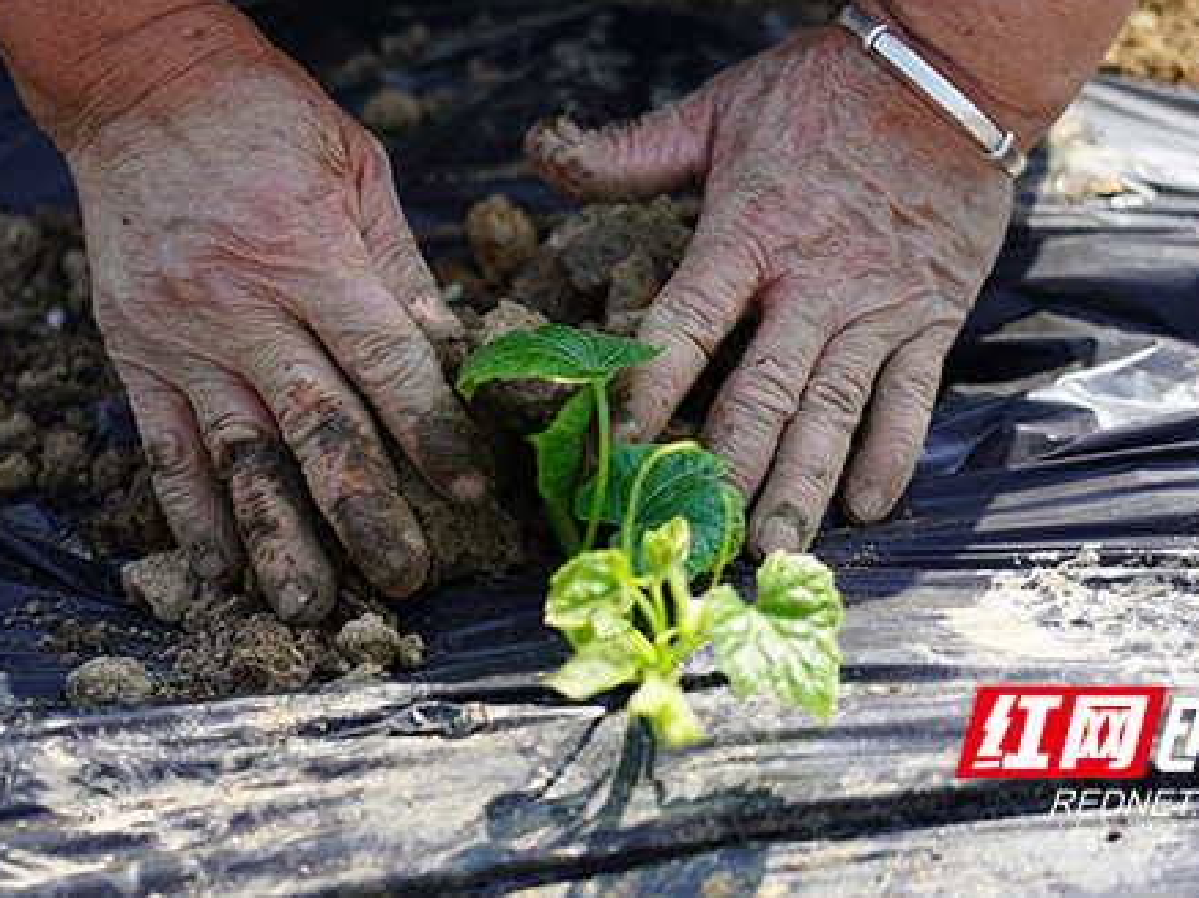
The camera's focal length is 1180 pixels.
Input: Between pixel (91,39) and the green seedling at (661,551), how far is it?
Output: The distance is about 29.9 cm.
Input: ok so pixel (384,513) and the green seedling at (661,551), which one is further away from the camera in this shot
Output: Pixel (384,513) sits farther back.
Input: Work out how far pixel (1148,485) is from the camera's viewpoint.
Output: 43.4 cm, roughly.
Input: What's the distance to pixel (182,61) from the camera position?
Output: About 44.3 cm from the camera.
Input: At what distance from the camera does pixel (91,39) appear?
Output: Maybe 43.7 cm.
